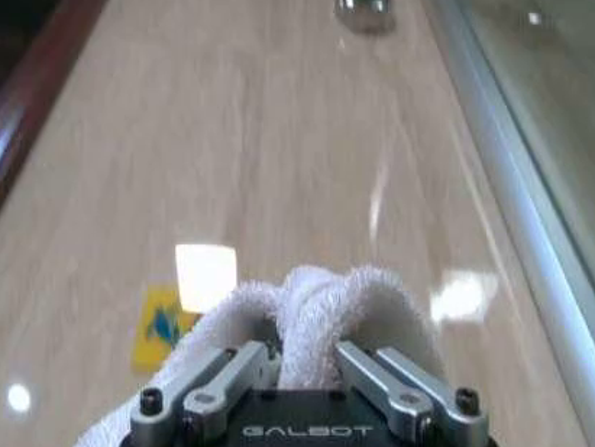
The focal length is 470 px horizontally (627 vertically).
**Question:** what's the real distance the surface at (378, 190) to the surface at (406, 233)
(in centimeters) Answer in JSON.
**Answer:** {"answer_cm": 5.0}

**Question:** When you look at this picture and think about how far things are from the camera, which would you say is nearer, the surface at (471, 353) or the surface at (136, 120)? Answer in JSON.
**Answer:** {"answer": "surface at (471, 353)"}

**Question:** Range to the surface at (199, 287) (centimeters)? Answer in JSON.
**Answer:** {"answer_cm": 41.9}

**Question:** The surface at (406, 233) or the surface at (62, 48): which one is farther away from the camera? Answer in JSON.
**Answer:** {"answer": "surface at (62, 48)"}

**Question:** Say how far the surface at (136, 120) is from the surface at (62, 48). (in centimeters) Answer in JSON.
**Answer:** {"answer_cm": 15.4}

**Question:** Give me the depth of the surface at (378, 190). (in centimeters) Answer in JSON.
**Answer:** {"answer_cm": 51.0}

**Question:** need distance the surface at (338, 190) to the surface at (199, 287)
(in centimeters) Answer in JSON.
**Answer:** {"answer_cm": 17.2}

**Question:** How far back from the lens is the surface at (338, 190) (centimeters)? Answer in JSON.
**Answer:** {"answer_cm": 50.5}

